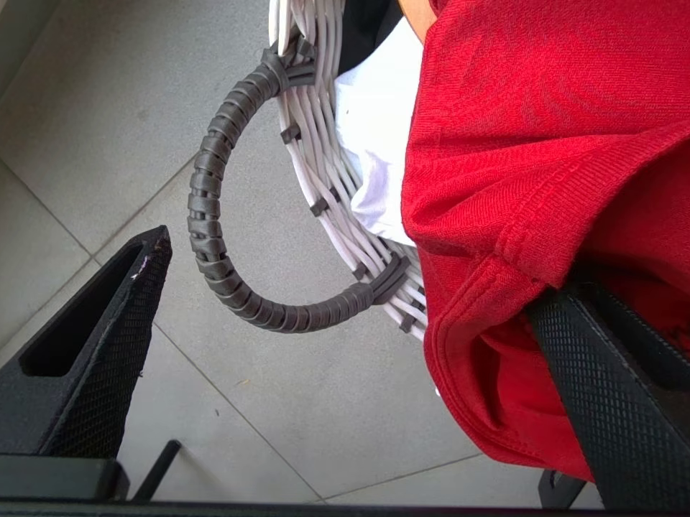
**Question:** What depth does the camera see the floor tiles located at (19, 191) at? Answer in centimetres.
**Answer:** 66.3 centimetres

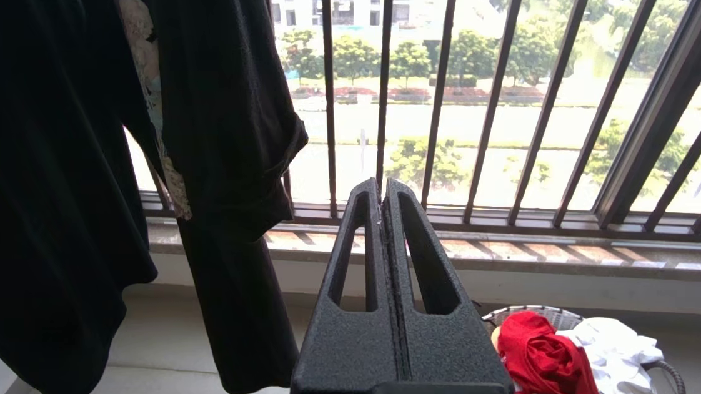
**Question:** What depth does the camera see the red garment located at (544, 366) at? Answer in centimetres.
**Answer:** 70.9 centimetres

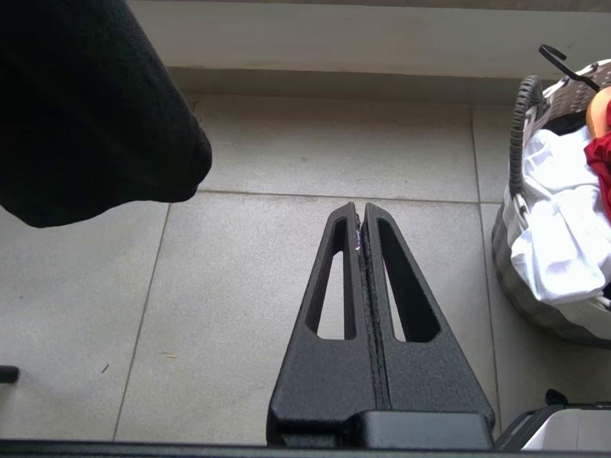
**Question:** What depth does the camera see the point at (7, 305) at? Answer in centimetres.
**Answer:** 74.0 centimetres

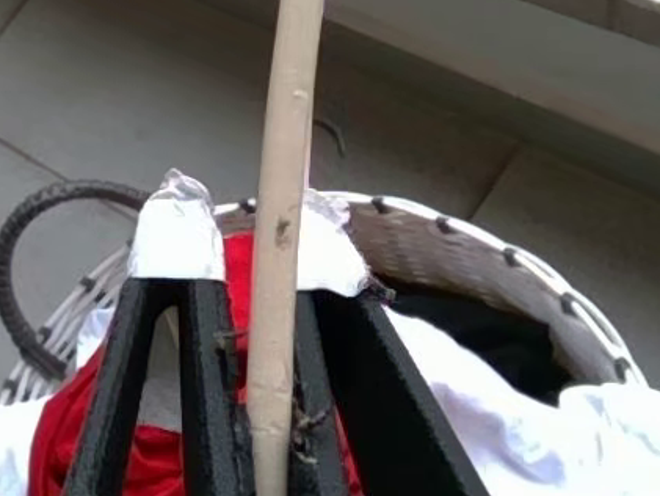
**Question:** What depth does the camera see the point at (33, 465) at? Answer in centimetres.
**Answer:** 50.4 centimetres

